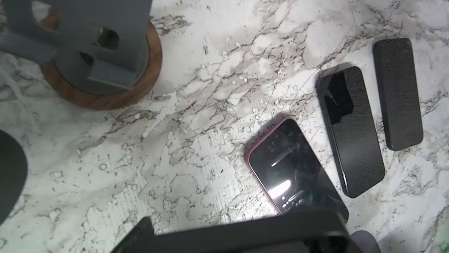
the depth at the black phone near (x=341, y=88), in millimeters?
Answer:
Approx. 270 mm
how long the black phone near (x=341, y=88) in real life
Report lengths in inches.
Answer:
Approx. 5.6 in
